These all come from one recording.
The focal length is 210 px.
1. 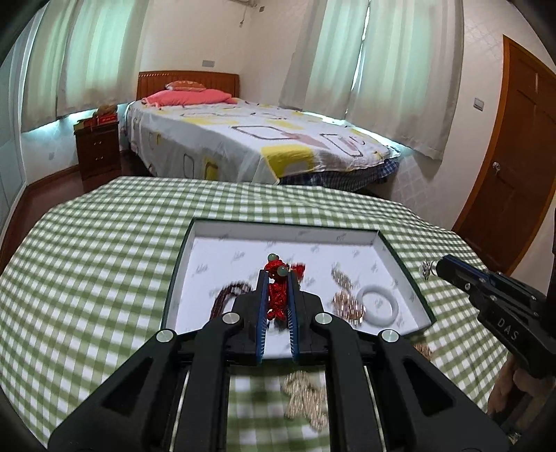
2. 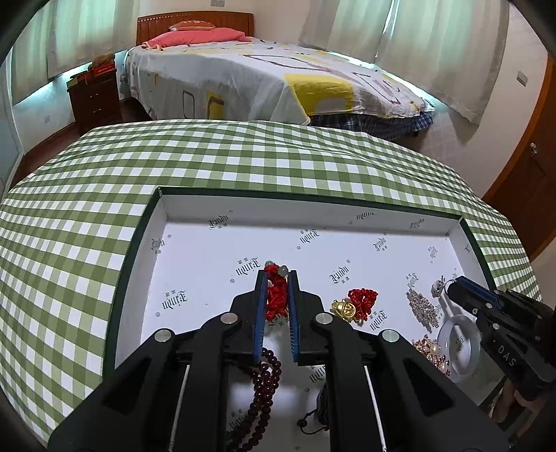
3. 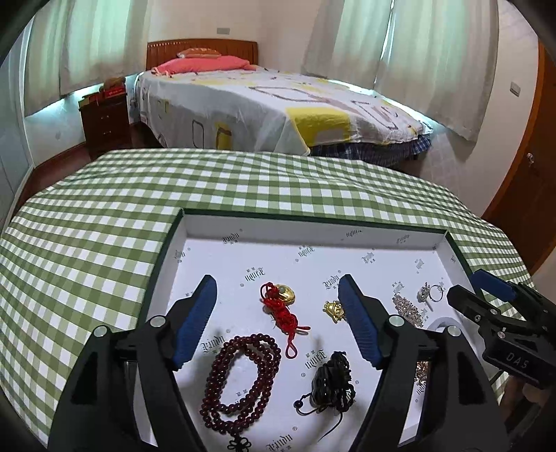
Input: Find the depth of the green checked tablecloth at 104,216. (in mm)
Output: 212 millimetres
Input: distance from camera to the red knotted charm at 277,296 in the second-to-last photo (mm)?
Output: 116 millimetres
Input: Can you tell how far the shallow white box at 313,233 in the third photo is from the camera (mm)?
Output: 216 millimetres
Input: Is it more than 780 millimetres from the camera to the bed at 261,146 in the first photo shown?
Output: no
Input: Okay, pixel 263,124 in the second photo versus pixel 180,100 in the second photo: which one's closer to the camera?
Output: pixel 263,124 in the second photo
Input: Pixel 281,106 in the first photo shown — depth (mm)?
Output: 2060 millimetres
